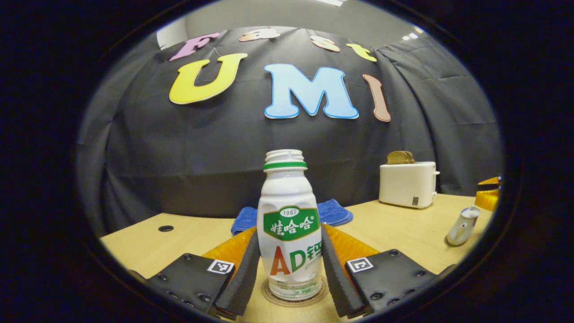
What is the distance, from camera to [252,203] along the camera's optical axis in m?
0.462

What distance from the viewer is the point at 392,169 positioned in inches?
16.37

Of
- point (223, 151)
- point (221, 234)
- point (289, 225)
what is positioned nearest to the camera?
point (289, 225)

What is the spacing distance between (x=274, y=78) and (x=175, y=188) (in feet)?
2.041

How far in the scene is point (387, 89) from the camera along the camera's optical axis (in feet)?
1.900

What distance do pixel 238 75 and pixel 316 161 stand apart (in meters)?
0.506

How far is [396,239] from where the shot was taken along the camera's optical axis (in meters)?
0.206

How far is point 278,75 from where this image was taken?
1.575 ft

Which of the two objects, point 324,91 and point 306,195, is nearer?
point 306,195

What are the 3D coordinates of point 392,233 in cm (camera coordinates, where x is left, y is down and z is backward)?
(-25.5, 19.2, -23.6)

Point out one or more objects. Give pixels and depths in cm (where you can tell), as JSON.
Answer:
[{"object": "coaster", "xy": [293, 299]}, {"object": "bottle", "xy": [289, 224], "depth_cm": 9.0}]

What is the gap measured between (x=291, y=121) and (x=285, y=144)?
0.312 ft

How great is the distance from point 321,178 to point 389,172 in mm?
262

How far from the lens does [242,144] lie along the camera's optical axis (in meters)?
0.451

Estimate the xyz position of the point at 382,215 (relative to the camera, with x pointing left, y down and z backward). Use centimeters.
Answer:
(-30.2, 18.6, -35.4)

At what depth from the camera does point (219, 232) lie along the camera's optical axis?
1.135 feet

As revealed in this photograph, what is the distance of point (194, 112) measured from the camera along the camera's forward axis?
0.433 metres

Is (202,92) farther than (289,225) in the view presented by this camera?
Yes
